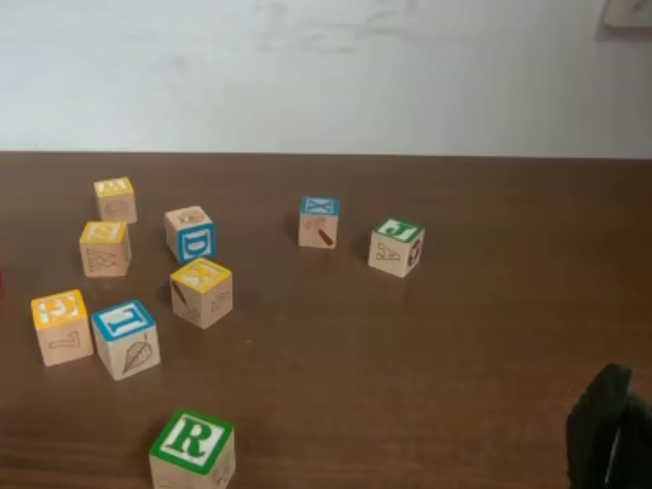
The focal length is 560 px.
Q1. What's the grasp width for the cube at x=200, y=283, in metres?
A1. 0.039 metres

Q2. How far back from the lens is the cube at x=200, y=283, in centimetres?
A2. 36.4 centimetres

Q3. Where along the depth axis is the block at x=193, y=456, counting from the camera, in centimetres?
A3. 25.1 centimetres

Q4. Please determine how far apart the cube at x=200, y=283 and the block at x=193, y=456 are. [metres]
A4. 0.131 metres

